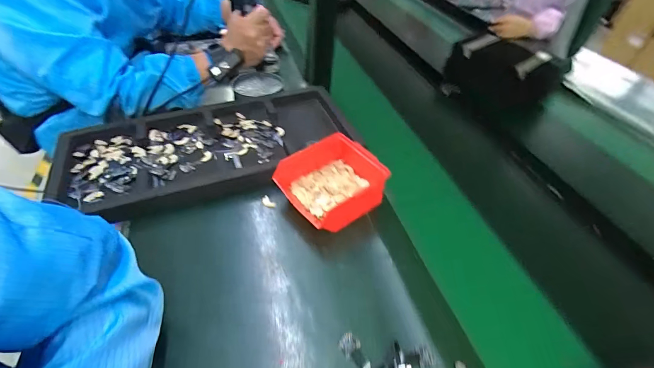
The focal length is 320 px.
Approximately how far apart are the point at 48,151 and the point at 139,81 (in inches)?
13.15

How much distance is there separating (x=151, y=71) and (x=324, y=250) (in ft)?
1.514

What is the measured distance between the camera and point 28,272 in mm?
228

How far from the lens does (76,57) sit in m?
0.543

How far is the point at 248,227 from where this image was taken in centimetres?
46.6

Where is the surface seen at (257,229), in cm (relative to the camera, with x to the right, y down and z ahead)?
(-9.8, 6.6, 46.2)

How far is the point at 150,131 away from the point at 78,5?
226 mm

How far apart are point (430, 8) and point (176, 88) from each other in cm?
120.3

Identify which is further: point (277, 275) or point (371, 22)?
point (371, 22)

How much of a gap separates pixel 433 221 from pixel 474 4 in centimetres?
109.8

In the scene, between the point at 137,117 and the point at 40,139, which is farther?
the point at 40,139

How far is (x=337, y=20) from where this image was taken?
4.115ft

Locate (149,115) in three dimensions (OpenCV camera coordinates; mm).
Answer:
(-327, -126, 599)

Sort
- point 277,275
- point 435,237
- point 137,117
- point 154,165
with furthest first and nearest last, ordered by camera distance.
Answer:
point 137,117, point 154,165, point 435,237, point 277,275

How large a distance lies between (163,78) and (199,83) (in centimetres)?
6.2

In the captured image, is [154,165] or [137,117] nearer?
[154,165]

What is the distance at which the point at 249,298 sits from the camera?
0.388m

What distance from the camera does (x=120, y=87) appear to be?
0.578 meters

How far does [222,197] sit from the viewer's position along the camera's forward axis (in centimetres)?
49.4

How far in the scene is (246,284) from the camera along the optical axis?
40.3cm

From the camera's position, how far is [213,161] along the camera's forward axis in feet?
1.790

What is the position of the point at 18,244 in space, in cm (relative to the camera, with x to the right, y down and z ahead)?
(-21.1, 4.2, 22.5)

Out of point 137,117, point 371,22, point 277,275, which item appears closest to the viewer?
point 277,275
